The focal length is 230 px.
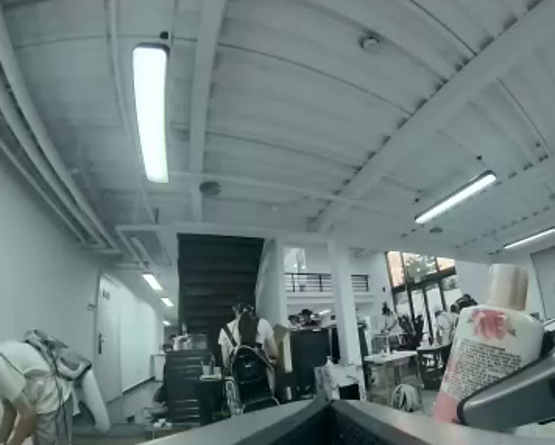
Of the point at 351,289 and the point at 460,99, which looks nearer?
the point at 460,99

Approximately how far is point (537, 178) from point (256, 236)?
12.877 feet

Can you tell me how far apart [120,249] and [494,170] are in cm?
515.3

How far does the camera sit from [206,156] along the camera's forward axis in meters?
2.425

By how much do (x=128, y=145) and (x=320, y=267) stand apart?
4.642 m

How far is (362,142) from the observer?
2.271 meters

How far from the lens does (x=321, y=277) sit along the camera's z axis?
5.506m

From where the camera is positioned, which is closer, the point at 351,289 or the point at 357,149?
the point at 357,149

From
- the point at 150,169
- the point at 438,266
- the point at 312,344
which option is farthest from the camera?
the point at 438,266

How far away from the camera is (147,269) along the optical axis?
4.158 metres

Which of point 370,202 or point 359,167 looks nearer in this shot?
point 359,167

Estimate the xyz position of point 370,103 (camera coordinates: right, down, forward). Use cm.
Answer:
(72.6, -103.0, 188.0)

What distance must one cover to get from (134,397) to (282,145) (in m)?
5.585

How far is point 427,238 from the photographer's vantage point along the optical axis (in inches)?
162.47

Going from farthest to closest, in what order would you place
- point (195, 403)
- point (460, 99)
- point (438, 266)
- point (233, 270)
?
point (438, 266), point (233, 270), point (195, 403), point (460, 99)

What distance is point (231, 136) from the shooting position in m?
2.227

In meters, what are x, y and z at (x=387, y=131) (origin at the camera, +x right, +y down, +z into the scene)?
(1.001, -0.911, 2.128)

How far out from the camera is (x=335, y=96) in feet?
6.068

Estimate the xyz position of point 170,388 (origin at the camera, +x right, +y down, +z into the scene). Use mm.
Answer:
(-1350, 1825, 2288)

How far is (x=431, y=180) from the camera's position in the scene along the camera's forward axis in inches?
105.08

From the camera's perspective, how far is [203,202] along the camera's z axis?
10.168 ft

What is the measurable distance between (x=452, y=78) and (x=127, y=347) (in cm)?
619.2

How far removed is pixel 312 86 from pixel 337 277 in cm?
250.4
